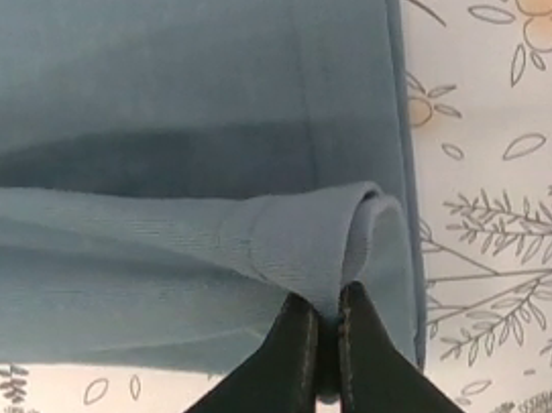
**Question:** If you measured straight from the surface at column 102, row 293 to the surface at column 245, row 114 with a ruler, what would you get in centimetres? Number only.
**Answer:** 6.9

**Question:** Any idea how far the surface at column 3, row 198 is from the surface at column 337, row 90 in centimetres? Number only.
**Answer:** 10.0

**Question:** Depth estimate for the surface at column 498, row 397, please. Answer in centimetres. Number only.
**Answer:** 23.3

